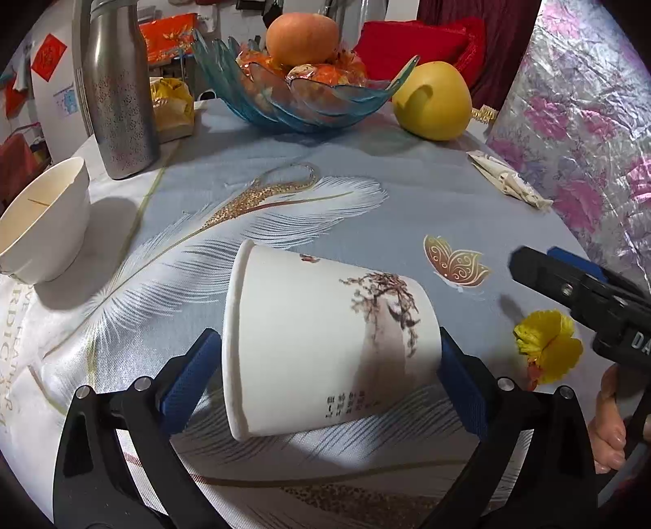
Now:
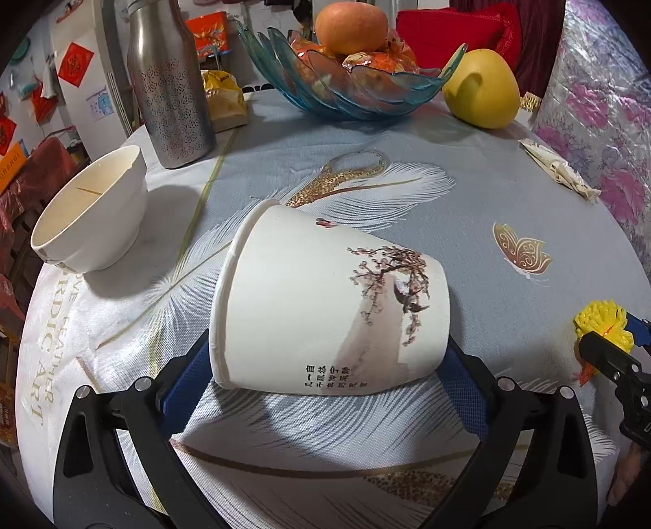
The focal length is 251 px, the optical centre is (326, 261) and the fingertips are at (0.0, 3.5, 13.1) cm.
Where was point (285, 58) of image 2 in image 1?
[229, 70]
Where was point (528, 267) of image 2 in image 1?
[461, 280]
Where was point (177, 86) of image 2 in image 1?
[124, 98]
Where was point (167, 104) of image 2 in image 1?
[115, 115]
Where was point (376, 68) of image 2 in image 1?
[318, 81]
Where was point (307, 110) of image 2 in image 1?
[250, 121]
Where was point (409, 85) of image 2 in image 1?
[351, 97]
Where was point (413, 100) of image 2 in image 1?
[355, 113]
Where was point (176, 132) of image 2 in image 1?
[122, 143]
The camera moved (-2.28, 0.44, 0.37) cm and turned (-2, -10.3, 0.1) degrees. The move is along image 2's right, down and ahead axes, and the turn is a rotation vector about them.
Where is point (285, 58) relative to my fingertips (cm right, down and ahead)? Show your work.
Same point in image 1: (229, 70)
Lens distortion: too large to triangulate
Depth ≈ 20.1 cm
Right of the camera ≈ -4.4 cm
Down from the camera ≈ -21.7 cm
Offset = (right, down, depth) - fingertips = (-4.4, -21.7, 20.1) - (0.0, 3.5, 13.1) = (-4.4, -25.2, 7.0) cm
Between the fingers? no
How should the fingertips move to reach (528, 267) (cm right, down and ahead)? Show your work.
Same point in image 1: (461, 280)
Lens distortion: too large to triangulate
Depth ≈ 14.5 cm
Right of the camera ≈ 15.5 cm
Down from the camera ≈ 0.5 cm
Offset = (right, down, depth) - fingertips = (15.5, 0.5, 14.5) - (0.0, 3.5, 13.1) = (15.5, -3.0, 1.4) cm
Between the fingers? no
